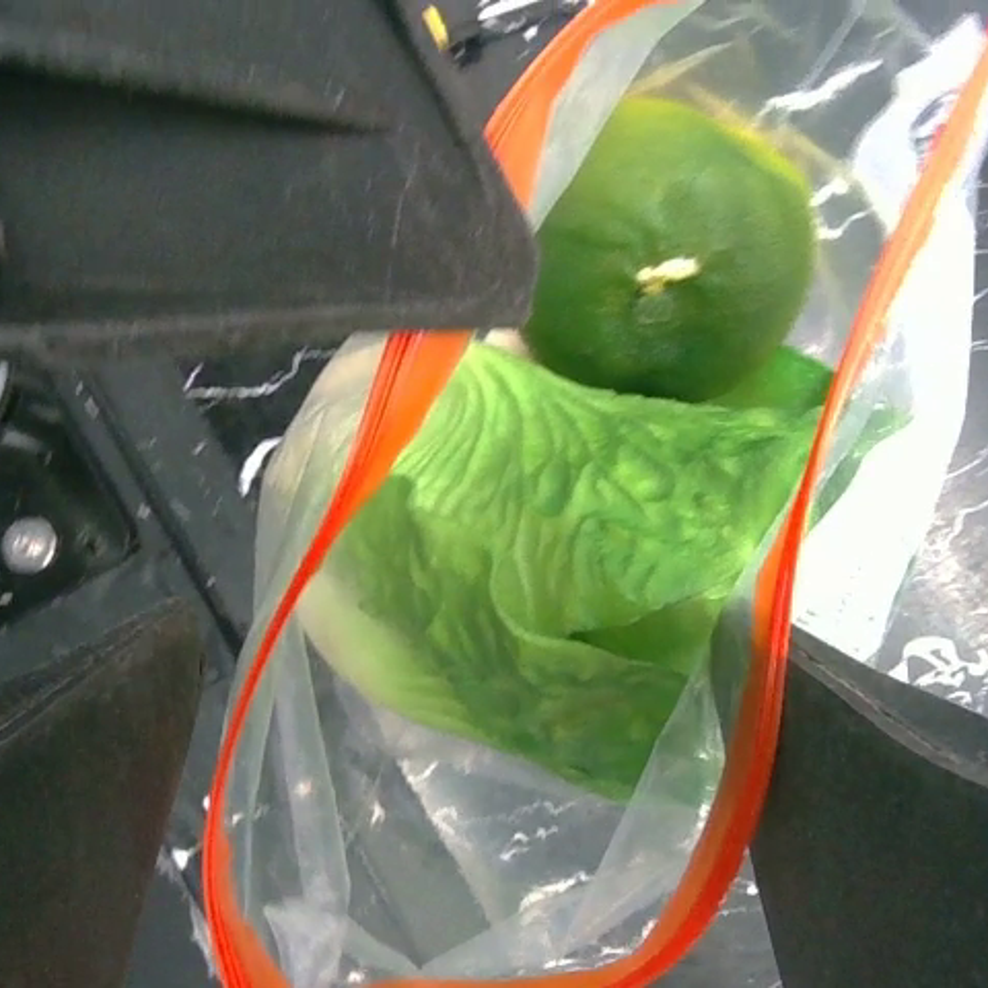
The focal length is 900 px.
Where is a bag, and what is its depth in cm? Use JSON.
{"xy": [503, 735], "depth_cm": 16.6}
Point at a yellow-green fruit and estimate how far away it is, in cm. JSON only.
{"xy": [678, 227], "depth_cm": 19.3}
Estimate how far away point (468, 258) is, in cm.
11.3
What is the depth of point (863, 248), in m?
0.36
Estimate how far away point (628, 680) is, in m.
0.15
